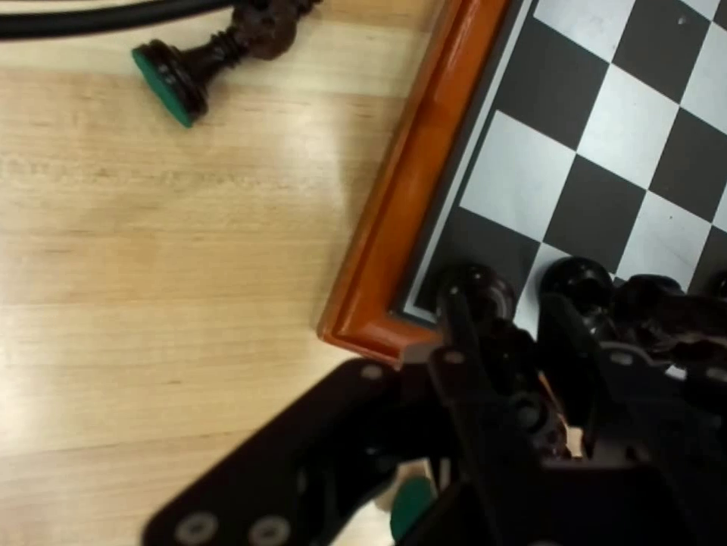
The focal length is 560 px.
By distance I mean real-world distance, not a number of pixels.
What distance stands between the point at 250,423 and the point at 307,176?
0.10 m

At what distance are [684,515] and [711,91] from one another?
22.3cm

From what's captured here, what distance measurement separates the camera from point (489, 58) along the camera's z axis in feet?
0.67

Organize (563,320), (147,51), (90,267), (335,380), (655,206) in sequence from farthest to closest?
(655,206) → (90,267) → (147,51) → (563,320) → (335,380)

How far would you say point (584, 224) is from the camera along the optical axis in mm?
222

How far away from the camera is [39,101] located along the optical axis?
0.19 metres

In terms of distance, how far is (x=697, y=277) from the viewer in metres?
0.24

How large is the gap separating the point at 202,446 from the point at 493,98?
0.17 m

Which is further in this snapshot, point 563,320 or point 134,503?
point 134,503

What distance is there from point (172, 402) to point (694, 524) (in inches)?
7.22

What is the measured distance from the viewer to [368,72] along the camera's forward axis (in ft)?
0.71

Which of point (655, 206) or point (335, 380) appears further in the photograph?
point (655, 206)

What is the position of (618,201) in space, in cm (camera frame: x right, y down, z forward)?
(10.7, -3.0, 22.5)

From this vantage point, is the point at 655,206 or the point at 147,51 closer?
the point at 147,51

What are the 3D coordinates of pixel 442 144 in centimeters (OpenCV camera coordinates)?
(3.0, -4.8, 20.6)

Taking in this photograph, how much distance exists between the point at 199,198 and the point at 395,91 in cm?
8.5

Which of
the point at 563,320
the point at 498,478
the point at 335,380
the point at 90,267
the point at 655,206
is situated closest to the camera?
the point at 498,478

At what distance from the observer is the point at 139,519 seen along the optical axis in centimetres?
21.4

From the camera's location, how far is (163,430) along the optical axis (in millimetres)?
213

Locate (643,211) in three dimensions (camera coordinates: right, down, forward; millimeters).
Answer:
(119, -26, 229)

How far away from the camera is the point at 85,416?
207mm

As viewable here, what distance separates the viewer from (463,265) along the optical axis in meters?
0.21

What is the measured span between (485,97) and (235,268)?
114mm
